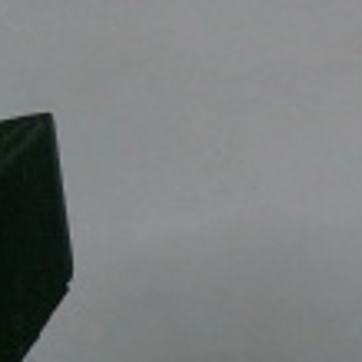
Depth-wise, of the spot at (x=280, y=360) and the spot at (x=253, y=64), the nearer is the spot at (x=280, y=360).
The camera depth at the spot at (x=191, y=38) is 23.2 cm.
In this image, the depth of the spot at (x=227, y=300) is roughly 17.8 cm.
Between the spot at (x=227, y=300) and the spot at (x=200, y=114), the distance is 6.0 cm.
In this image, the depth of the spot at (x=237, y=326) is roughly 17.4 cm.
In this image, the depth of the spot at (x=283, y=241) is roughly 18.7 cm.
The spot at (x=200, y=114) appears at a camera distance of 21.3 cm.
The distance of the spot at (x=237, y=326) from the spot at (x=191, y=38) is about 9.9 cm.
